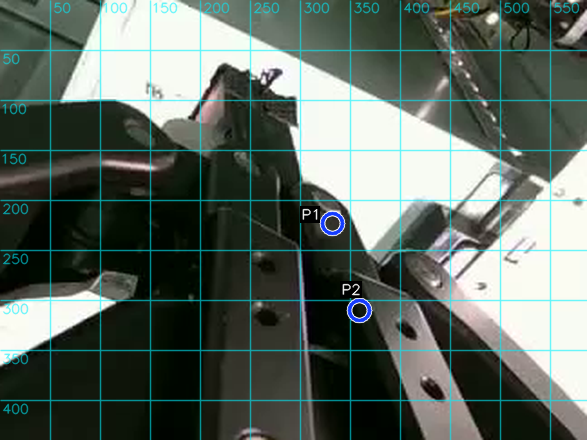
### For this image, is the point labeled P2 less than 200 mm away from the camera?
Yes

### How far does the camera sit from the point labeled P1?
Approximately 125 mm

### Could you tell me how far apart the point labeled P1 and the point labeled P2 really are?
Approximately 29 mm

